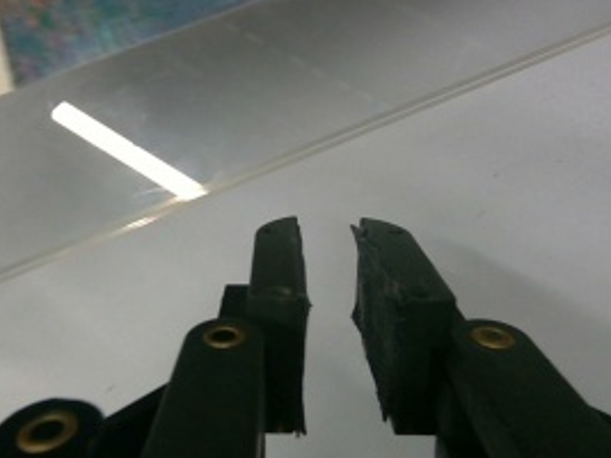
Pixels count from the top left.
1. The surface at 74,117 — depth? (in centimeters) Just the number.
18.4
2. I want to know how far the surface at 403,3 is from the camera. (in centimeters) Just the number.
17.4
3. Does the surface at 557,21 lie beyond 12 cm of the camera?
yes
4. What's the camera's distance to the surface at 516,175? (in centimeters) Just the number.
14.7
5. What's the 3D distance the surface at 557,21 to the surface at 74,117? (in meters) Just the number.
0.171
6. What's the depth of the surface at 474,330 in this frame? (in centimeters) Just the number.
7.3
